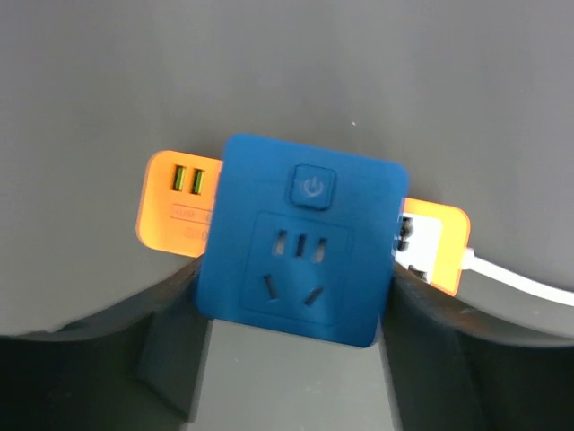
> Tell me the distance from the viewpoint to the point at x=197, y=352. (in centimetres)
11.8 centimetres.
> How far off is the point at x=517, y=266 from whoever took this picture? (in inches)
7.8 inches.
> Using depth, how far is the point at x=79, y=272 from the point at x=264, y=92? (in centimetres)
14.9 centimetres.
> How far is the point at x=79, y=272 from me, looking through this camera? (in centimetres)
20.2 centimetres.
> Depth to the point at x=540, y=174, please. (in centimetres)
19.5 centimetres.
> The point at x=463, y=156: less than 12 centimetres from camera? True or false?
False.
